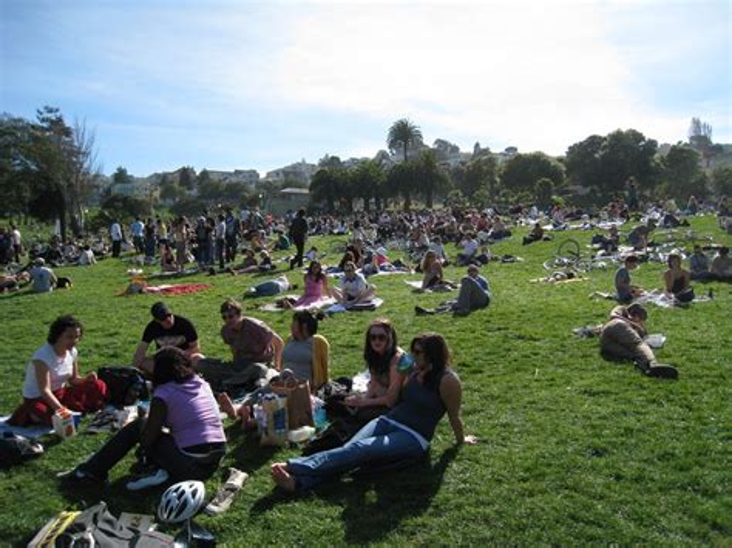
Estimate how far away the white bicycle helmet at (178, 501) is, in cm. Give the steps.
Edges: (159, 501), (205, 501)
Physical span ≈ 29.7 cm
Span in the image = 205 - 159 = 46 px
Focal length ≈ 620 px
Distance = focal length * physical span / span in the image = 620 * 29.7 / 46 = 400.3 cm
